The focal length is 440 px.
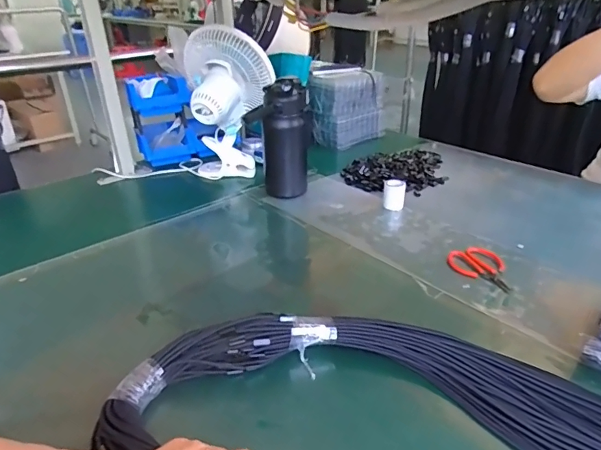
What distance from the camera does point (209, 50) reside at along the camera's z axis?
95.3 centimetres

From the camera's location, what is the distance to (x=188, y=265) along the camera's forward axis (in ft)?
3.57

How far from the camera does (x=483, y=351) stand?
20.44 inches

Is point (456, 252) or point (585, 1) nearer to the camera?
point (456, 252)

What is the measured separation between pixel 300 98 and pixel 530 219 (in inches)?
20.62

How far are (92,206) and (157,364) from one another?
69.6 centimetres

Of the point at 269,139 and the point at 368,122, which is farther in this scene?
the point at 368,122

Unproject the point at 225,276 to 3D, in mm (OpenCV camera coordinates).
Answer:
(-185, 127, 1090)

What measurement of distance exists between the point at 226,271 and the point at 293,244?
0.21 metres

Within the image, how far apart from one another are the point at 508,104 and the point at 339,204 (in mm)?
869

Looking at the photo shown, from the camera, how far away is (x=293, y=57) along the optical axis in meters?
1.11

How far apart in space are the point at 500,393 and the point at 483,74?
1.31m

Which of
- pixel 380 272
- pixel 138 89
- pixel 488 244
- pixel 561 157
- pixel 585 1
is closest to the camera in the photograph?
pixel 380 272

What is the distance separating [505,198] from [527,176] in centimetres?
17.9

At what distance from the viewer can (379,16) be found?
643mm

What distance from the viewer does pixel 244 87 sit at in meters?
0.97

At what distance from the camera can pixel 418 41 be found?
5.945ft

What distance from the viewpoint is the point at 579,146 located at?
139.2 centimetres

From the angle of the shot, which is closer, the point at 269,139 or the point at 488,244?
the point at 488,244

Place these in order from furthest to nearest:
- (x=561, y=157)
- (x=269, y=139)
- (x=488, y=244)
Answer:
(x=561, y=157)
(x=269, y=139)
(x=488, y=244)

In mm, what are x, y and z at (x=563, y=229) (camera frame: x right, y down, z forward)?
(511, 9, 863)

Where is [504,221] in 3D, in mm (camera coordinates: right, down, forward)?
(401, -7, 870)

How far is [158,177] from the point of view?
1.10m
